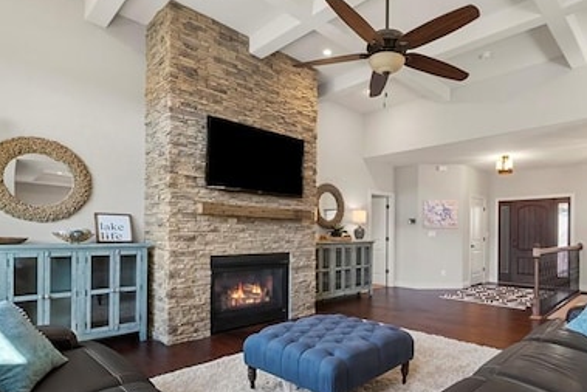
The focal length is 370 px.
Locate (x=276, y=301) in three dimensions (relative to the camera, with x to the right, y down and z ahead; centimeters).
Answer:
(-16, 135, 461)

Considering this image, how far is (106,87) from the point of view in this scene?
4.33 metres

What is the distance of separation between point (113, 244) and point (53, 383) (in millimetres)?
2287

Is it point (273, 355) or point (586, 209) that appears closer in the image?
point (273, 355)

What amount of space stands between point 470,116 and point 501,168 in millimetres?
1535

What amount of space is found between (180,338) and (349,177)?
4012 millimetres

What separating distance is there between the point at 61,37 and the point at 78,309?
2.57 meters

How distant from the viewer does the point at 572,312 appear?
226cm

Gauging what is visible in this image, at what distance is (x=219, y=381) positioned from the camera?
2.67 metres

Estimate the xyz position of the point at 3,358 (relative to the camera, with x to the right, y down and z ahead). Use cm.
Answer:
(-115, 68, 168)

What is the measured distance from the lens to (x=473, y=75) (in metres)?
4.85

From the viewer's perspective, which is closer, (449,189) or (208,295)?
(208,295)

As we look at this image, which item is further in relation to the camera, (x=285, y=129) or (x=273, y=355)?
(x=285, y=129)

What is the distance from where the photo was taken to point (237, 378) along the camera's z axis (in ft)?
8.83

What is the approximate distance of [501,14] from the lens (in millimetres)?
3462

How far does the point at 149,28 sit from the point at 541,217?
7609 millimetres

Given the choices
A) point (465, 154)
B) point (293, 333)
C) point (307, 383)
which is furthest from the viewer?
point (465, 154)

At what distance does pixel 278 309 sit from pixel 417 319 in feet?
5.76

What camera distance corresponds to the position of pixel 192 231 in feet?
13.3

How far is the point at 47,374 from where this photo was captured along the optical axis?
180 cm

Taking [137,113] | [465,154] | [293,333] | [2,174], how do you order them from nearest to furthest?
[293,333] → [2,174] → [137,113] → [465,154]

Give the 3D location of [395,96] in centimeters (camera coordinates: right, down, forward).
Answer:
(175, -159, 598)

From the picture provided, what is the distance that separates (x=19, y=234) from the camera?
3794 mm
